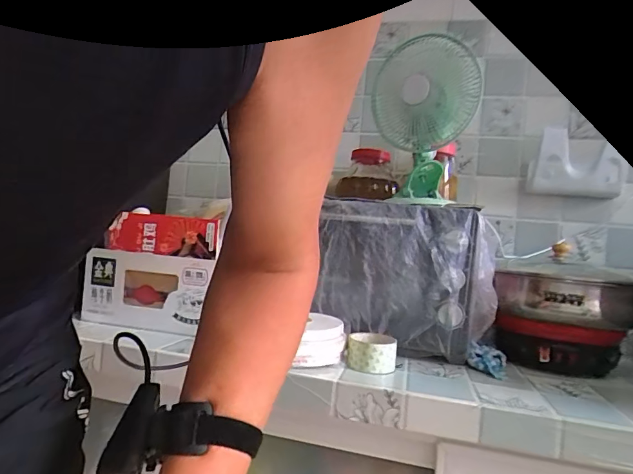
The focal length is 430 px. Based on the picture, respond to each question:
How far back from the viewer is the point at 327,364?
2.287 ft

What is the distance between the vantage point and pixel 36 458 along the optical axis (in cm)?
33.1

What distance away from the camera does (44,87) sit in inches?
9.69

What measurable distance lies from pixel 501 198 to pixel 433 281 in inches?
15.70

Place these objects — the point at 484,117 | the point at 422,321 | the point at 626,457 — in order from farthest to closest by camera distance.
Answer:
the point at 484,117 → the point at 422,321 → the point at 626,457

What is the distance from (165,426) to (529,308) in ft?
2.16

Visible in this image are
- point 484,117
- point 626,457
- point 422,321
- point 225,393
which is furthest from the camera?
point 484,117

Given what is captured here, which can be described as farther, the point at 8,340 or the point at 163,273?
the point at 163,273

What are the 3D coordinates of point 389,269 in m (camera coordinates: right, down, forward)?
(0.127, 0.057, 0.750)

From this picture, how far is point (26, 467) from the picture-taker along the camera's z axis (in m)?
0.32

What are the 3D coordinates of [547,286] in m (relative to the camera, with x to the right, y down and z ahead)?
(0.403, 0.086, 0.752)

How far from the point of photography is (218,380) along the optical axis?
326mm

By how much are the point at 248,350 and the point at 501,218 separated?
33.03 inches

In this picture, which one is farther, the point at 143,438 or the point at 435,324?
the point at 435,324

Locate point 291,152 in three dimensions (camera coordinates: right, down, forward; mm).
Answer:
(-17, -58, 294)

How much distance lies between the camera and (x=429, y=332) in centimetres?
79.5

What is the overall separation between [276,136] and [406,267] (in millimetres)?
511

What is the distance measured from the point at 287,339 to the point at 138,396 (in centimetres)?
12.9

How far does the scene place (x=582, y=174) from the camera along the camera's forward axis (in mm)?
918

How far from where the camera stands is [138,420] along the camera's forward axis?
33.3cm

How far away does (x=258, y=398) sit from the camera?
1.090ft

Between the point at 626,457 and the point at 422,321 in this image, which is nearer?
the point at 626,457

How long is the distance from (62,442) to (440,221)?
23.86 inches
